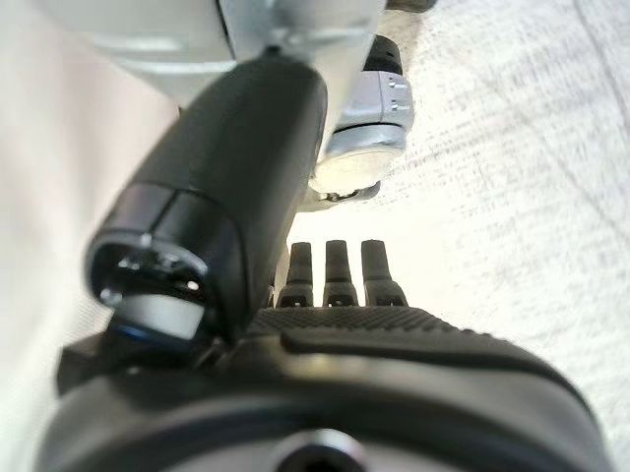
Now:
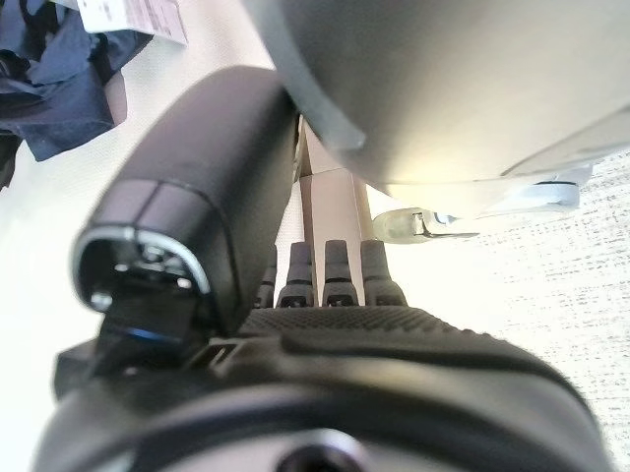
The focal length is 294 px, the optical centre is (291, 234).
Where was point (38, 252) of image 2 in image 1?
out of view
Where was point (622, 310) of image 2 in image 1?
[491, 249]
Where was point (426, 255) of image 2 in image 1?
[334, 219]
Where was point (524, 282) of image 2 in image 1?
[414, 235]
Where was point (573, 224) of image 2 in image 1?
[448, 180]
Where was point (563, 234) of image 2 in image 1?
[441, 189]
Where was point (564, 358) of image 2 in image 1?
[449, 296]
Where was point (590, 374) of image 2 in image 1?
[470, 307]
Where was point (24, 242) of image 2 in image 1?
out of view
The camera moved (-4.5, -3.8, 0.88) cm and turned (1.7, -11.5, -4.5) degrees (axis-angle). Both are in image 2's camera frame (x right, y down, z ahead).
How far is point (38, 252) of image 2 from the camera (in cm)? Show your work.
In image 1: out of view, so can't triangulate
Depth ~ 35.4 cm
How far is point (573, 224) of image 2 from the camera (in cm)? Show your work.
In image 1: (448, 180)
Lens distortion: small
Corrected for the turn = (448, 180) rotated by (-1.7, 11.5, 4.5) degrees = (537, 199)
Shift in x = 537 - 573 = -36 px
Pixels from centre = 537 - 291 = 246 px
Depth = (focal length * move right - pixels from centre * move ahead) / shift = (294 * (-4.5) - 246 * 0.88) / (-36) = (-1323 - 216.48) / (-36) = -1539.48 / (-36) = 42.8 cm
